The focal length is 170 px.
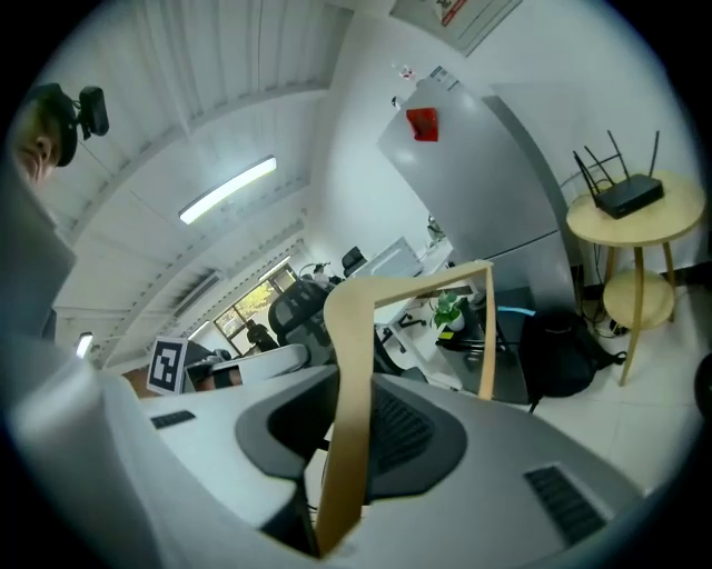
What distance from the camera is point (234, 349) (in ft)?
13.332

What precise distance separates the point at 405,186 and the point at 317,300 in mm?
1438

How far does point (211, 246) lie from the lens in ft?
7.463

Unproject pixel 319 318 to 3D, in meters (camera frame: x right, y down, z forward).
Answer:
(-0.159, 0.168, 0.755)

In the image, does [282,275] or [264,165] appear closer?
[264,165]

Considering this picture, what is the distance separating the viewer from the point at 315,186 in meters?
2.783

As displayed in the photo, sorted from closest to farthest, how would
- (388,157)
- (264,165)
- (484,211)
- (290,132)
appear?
(484,211)
(388,157)
(264,165)
(290,132)

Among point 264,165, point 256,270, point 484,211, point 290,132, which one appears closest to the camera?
point 484,211

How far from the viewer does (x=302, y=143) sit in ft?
6.724

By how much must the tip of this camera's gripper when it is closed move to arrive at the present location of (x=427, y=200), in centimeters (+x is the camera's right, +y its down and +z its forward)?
(39.1, -48.0, 67.3)

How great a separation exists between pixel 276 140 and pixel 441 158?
7.302 feet

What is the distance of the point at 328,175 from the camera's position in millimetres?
2264

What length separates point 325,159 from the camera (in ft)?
6.840

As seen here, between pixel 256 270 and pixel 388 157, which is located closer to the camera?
pixel 388 157

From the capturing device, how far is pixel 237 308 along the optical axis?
4.242 meters

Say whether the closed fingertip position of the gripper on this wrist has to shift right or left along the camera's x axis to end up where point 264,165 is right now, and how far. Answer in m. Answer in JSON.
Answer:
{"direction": "left", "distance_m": 0.979}

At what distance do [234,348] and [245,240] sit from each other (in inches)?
124.21

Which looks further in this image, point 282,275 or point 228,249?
point 282,275

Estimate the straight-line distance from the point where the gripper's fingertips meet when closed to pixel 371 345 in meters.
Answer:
0.023

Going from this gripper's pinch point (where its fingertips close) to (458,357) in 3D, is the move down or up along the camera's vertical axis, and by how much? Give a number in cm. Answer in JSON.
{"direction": "down", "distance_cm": 31.4}

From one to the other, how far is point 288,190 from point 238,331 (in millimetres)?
4035

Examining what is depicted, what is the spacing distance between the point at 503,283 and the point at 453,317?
371 millimetres

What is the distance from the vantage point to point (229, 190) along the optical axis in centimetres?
142.2

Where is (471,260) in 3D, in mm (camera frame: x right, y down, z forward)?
(645, -120, 808)

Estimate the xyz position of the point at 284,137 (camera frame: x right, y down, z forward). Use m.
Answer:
(-0.940, -1.957, 1.731)

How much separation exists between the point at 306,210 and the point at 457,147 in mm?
3792

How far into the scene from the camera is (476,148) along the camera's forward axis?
47.6cm
